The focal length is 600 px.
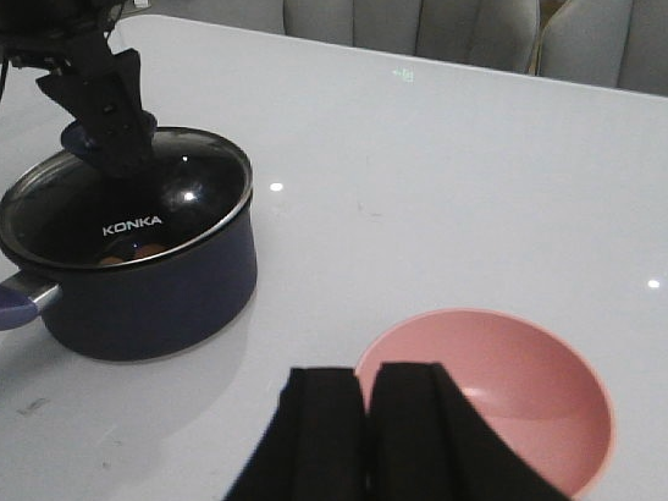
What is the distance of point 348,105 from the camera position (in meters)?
0.759

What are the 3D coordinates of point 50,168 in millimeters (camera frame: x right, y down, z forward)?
(-212, -62, 460)

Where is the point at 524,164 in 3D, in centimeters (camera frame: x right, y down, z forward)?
(19.9, -9.0, 62.3)

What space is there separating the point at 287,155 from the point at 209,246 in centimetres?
29.4

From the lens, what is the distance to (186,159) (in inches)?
19.33

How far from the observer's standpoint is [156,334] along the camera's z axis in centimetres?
40.5

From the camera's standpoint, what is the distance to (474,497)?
7.2 centimetres

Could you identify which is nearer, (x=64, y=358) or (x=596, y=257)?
(x=64, y=358)

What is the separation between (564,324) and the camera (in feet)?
1.428

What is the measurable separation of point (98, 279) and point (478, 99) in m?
0.548

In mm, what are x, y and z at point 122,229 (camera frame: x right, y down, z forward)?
(-148, -15, 427)

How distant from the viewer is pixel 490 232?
20.86 inches

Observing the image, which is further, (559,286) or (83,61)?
(559,286)

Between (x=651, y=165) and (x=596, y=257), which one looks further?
(x=651, y=165)

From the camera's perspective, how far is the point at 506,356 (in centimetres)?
36.4

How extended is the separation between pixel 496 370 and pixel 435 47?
36.05 inches

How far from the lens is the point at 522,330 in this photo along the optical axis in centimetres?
35.8

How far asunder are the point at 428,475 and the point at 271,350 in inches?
13.91

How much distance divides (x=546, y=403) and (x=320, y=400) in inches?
11.38

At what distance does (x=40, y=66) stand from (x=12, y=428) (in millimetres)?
221

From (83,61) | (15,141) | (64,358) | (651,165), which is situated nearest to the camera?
(83,61)

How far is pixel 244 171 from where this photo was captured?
0.456 m

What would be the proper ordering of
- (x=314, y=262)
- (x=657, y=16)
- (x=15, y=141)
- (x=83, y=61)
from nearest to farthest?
(x=83, y=61), (x=314, y=262), (x=15, y=141), (x=657, y=16)
